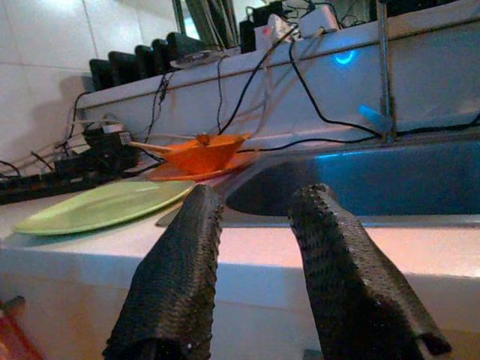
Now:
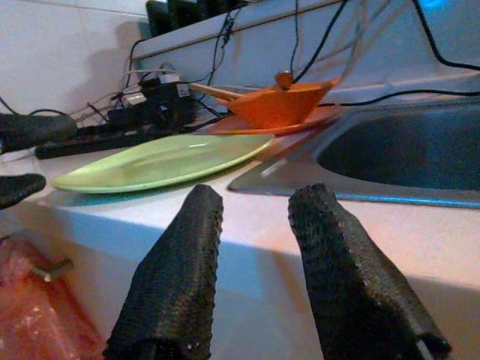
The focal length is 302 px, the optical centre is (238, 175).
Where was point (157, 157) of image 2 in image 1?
[102, 201]
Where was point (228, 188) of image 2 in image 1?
[156, 224]
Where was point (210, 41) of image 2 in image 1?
[149, 96]
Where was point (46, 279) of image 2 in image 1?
[0, 315]
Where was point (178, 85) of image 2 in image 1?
[121, 134]
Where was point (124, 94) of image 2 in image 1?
[68, 143]
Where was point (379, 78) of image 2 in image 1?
[286, 129]
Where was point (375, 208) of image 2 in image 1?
[245, 231]
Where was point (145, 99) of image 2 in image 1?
[89, 147]
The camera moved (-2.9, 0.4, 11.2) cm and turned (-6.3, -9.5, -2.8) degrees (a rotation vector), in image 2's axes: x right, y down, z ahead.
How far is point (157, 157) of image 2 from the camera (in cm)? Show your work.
Match in image 1: (102, 201)
Lens distortion: small
Corrected for the turn = (102, 201) rotated by (6.3, 9.5, 2.8) degrees = (159, 162)
Shift in y = 162 - 157 = 5 px, too small to triangulate
Estimated depth ~ 42.4 cm
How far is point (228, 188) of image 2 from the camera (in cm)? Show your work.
Match in image 1: (156, 224)
Lens distortion: small
Corrected for the turn = (156, 224) rotated by (6.3, 9.5, 2.8) degrees = (207, 187)
Shift in x = 207 - 228 = -21 px
Pixels from centre = 207 - 238 = -31 px
Depth = (focal length * move right - pixels from centre * move ahead) / shift = (302 * (-2.9) - (-31) * 11.2) / (-21) = (-875.8 - (-347.2)) / (-21) = -528.6 / (-21) = 25.2 cm
